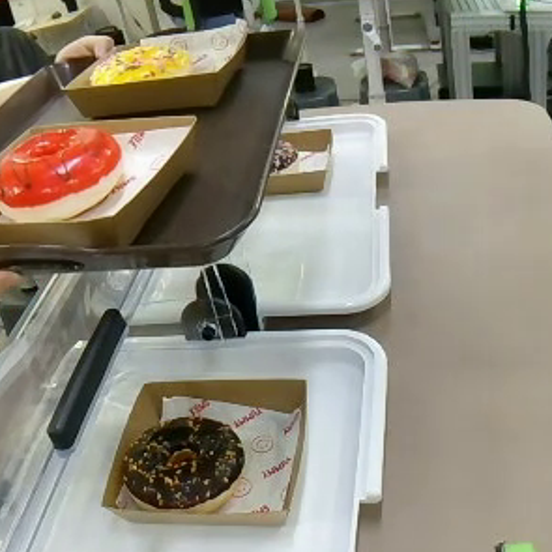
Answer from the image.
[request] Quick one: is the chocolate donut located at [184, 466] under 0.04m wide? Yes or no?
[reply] no
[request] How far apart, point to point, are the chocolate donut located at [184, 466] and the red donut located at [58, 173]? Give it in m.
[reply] I get 0.232m.
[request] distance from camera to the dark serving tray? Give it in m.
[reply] That's 0.449m.
